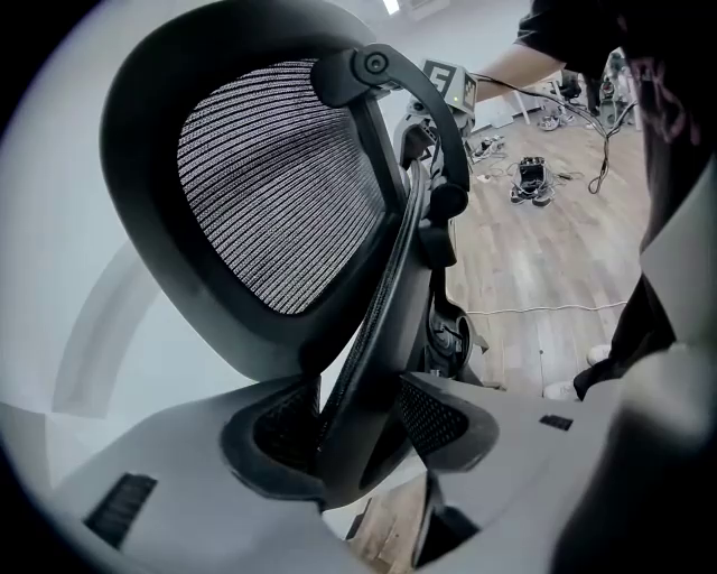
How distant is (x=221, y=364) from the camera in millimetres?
549

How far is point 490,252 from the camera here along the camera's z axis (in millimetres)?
1110

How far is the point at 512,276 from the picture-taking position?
90.5 centimetres

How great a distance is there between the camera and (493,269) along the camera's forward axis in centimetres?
102.8

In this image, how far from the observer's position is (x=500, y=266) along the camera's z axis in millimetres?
1002

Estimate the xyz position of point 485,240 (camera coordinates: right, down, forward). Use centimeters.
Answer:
(105.2, -38.7, 119.1)

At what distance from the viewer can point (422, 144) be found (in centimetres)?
23.4

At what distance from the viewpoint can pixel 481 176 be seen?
166.8cm

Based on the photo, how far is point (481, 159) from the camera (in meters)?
1.87

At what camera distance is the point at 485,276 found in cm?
104.6

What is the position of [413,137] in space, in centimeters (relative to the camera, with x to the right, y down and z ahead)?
(9.3, -25.4, 22.4)

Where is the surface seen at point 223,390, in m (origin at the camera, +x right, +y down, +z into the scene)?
(-0.562, 0.431, 0.524)
